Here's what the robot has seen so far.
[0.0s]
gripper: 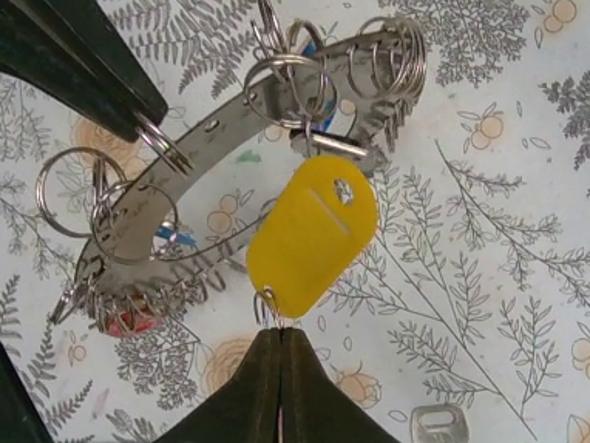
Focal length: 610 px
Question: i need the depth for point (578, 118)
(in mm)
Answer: It's about 269 millimeters away.

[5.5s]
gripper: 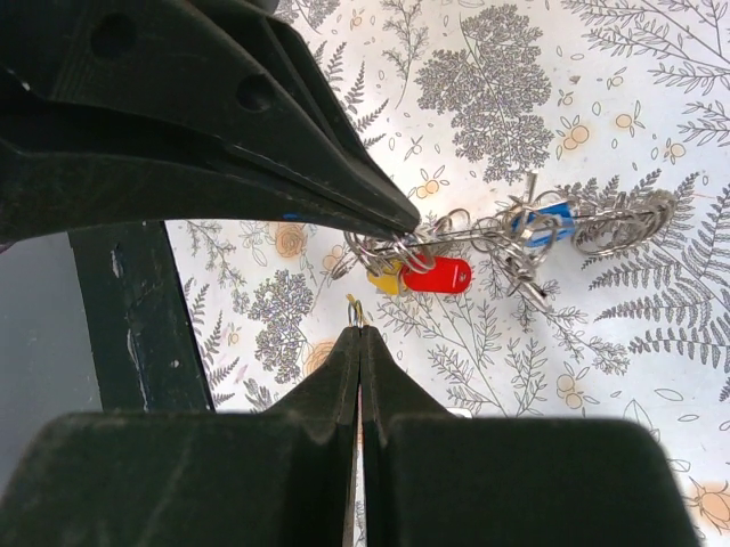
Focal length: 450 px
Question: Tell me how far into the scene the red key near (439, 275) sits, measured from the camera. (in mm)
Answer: 269 millimeters from the camera.

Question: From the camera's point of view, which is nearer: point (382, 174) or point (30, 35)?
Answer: Point (30, 35) is the nearer one.

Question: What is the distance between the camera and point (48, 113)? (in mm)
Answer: Depth: 80 millimeters.

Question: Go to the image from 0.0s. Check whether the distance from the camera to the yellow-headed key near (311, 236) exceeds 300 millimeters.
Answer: No

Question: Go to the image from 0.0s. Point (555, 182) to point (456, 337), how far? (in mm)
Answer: Looks like 80 millimeters.

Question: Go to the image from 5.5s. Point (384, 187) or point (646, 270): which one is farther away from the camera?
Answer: It's point (646, 270).

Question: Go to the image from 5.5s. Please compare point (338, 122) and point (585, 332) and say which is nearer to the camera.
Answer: Point (338, 122) is nearer the lens.

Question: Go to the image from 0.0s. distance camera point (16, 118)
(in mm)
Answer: Somewhere near 337 millimeters.

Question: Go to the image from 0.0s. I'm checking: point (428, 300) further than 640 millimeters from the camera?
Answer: No

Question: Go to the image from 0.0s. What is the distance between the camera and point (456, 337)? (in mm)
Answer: Estimated at 270 millimeters.

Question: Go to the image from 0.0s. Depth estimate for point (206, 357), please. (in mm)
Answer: Depth: 296 millimeters.

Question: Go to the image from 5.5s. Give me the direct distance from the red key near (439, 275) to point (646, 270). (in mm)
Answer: 113 millimeters or so.

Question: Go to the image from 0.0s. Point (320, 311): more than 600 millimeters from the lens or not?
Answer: No

